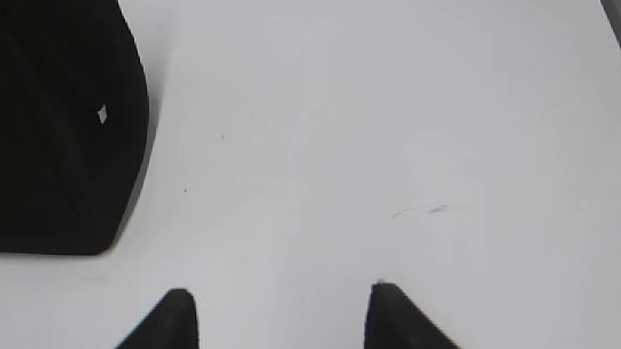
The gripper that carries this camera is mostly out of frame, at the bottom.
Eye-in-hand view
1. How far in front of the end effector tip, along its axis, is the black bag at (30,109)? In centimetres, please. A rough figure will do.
20cm
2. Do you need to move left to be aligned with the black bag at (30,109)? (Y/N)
Y
